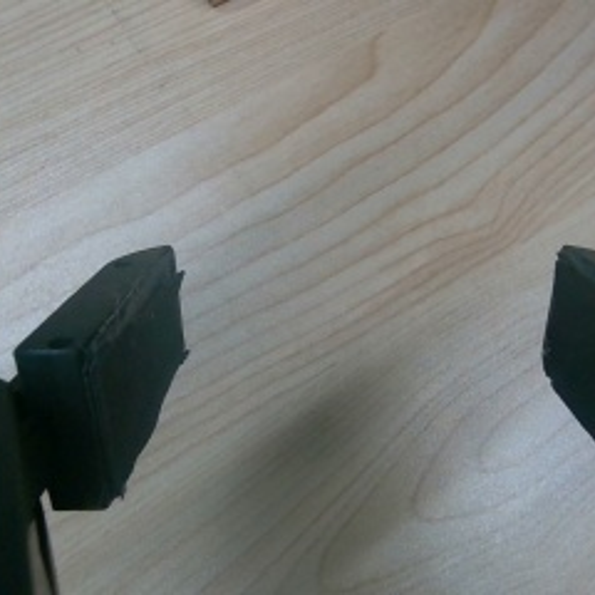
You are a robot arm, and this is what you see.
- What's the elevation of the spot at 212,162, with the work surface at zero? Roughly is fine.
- It's 0cm up.
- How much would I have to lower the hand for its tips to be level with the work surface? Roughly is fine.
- I'd estimate 5cm.
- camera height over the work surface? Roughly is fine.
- The camera is at 15cm.
